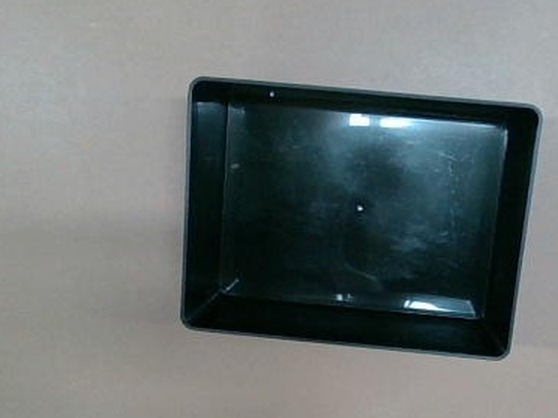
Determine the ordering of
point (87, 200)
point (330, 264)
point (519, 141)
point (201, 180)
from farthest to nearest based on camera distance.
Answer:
point (87, 200) > point (330, 264) > point (201, 180) > point (519, 141)

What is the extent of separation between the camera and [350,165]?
629mm

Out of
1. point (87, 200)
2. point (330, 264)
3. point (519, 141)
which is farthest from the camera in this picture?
point (87, 200)

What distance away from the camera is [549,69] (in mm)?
578

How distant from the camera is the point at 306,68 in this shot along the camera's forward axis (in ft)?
2.060

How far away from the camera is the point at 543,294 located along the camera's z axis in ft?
1.978

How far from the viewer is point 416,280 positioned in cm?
62.9

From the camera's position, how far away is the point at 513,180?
0.555 metres

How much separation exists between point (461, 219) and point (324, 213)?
14.9 cm

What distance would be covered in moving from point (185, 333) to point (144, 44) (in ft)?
1.065

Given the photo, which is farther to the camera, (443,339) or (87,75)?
(87,75)

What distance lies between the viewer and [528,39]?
0.579 m

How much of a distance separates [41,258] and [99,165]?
0.434ft

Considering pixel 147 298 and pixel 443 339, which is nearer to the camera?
pixel 443 339

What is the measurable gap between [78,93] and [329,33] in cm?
28.2

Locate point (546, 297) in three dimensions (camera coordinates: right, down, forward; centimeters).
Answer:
(29.5, 9.7, 60.3)

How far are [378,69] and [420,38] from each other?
0.054 m

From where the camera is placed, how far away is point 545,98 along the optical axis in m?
0.582

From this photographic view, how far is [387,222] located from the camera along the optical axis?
628 mm

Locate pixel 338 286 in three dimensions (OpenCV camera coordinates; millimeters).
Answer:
(67, 88, 647)

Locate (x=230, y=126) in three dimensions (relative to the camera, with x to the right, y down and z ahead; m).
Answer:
(-0.051, -0.088, 0.650)

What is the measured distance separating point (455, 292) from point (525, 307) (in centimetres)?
8.0

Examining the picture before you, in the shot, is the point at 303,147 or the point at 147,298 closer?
the point at 303,147
